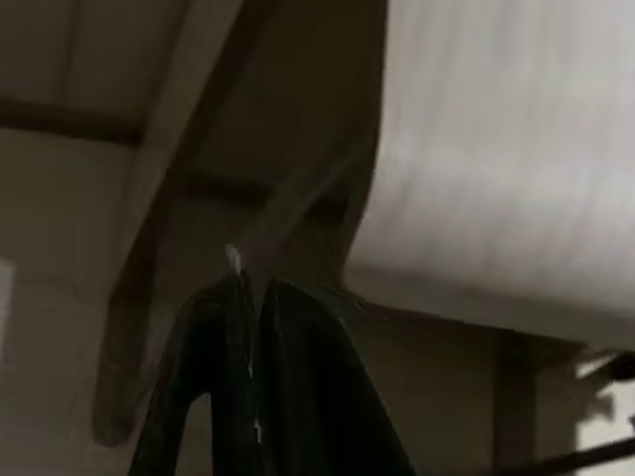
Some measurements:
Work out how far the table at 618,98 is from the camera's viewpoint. Roughly 0.373 metres
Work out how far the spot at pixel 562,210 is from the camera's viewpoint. Roughly 0.359 metres
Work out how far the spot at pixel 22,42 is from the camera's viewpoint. Roughly 0.995 metres
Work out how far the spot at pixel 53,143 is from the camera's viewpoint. Roughly 1.109 metres
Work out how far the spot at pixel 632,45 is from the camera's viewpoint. Roughly 0.382 metres
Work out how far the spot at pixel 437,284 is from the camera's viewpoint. Roughly 0.382 metres
